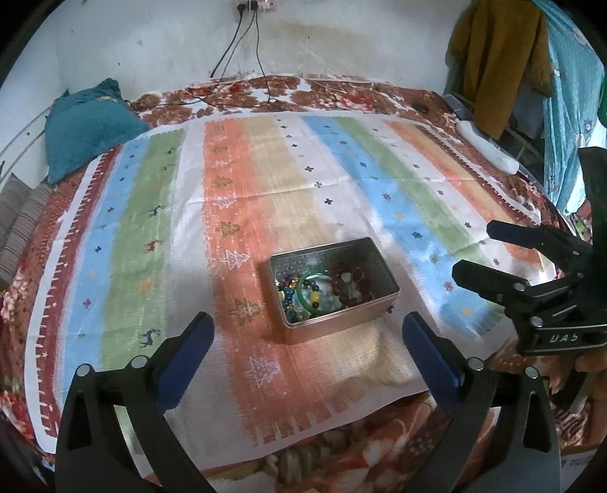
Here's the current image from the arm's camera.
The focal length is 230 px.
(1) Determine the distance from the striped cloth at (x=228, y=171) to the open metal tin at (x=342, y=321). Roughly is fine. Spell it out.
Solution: three hundred ninety-two millimetres
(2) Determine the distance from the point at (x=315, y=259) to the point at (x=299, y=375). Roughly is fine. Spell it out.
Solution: one hundred fifty millimetres
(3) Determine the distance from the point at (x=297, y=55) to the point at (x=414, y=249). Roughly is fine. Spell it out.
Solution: one thousand millimetres
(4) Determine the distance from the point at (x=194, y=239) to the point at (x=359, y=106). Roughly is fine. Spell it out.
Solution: eight hundred seventy-three millimetres
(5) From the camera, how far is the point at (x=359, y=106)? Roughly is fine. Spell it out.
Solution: eight hundred forty-one millimetres
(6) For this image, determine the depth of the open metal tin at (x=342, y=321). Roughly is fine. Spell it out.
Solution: two hundred fifty-five millimetres
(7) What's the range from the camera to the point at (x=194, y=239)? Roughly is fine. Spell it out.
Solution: three hundred forty-four millimetres
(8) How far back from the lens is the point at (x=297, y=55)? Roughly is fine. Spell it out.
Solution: seven hundred eighty-four millimetres
